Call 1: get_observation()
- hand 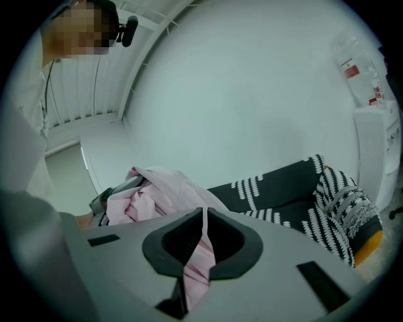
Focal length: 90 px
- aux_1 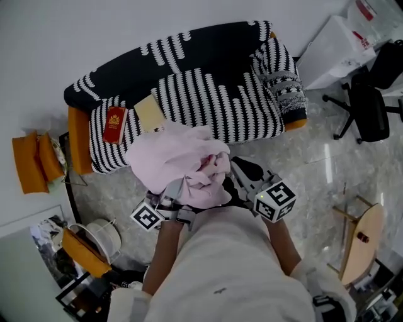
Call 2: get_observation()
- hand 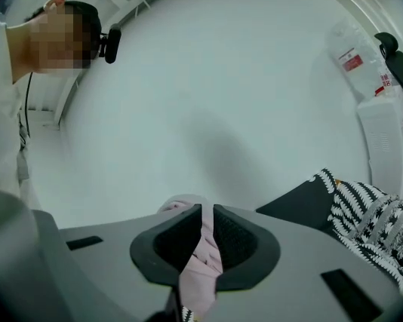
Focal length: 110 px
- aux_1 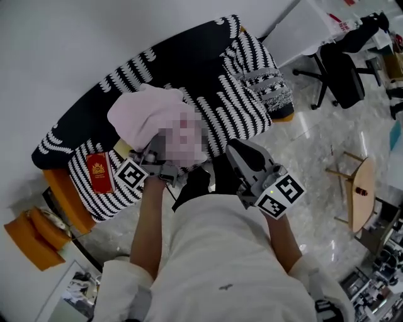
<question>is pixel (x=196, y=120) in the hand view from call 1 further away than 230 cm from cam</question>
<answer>No.</answer>
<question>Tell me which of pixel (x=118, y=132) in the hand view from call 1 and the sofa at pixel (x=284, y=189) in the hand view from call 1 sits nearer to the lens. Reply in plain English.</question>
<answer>Comparing how far pixel (x=118, y=132) in the hand view from call 1 and the sofa at pixel (x=284, y=189) in the hand view from call 1 are from the camera, the nearer is the sofa at pixel (x=284, y=189) in the hand view from call 1.</answer>
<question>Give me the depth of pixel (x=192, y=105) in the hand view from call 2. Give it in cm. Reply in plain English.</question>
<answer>Pixel (x=192, y=105) in the hand view from call 2 sits 63.3 cm from the camera.</answer>
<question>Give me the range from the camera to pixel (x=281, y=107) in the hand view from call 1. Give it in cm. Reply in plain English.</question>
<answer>In camera coordinates, pixel (x=281, y=107) in the hand view from call 1 has a depth of 53.0 cm.</answer>
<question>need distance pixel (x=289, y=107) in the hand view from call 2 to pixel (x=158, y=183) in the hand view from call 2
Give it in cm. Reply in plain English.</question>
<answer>Pixel (x=158, y=183) in the hand view from call 2 lies at a distance from pixel (x=289, y=107) in the hand view from call 2 of about 94.4 cm.</answer>
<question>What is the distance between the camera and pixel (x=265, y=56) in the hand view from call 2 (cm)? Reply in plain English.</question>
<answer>The distance between the lens and pixel (x=265, y=56) in the hand view from call 2 is 46.2 cm.</answer>
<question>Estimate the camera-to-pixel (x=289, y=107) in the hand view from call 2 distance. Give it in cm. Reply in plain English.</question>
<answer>The range from the camera to pixel (x=289, y=107) in the hand view from call 2 is 48.9 cm.</answer>
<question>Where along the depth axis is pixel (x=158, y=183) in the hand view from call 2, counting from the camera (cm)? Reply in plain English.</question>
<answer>The depth of pixel (x=158, y=183) in the hand view from call 2 is 76.5 cm.</answer>
